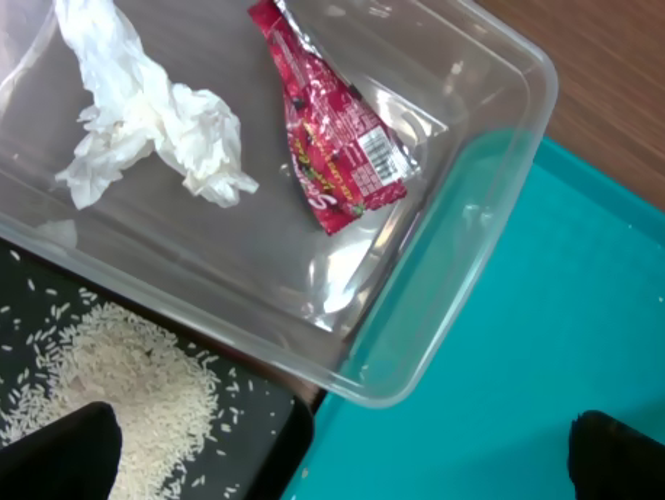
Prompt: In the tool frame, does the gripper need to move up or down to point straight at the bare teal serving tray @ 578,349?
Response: down

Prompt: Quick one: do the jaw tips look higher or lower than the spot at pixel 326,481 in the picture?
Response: higher

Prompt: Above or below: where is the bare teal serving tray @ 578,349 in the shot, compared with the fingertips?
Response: above

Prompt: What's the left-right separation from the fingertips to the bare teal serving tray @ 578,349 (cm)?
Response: 17.2 centimetres right

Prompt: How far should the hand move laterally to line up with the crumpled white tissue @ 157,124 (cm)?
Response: 9.9 centimetres left

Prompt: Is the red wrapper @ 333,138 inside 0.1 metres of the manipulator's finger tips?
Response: no

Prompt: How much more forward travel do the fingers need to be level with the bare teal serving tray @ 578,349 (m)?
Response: roughly 0.214 metres

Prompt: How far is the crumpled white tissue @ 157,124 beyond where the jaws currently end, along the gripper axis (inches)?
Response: roughly 7.2 inches

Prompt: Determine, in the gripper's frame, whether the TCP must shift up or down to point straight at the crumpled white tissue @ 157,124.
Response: up

